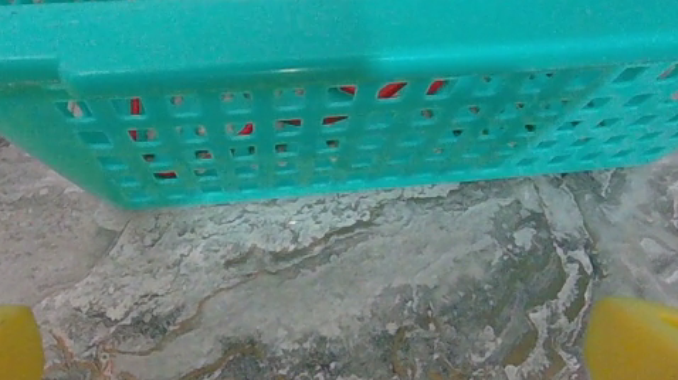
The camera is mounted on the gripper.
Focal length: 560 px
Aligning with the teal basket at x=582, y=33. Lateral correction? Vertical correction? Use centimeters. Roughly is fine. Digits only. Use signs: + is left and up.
(-4, +5)

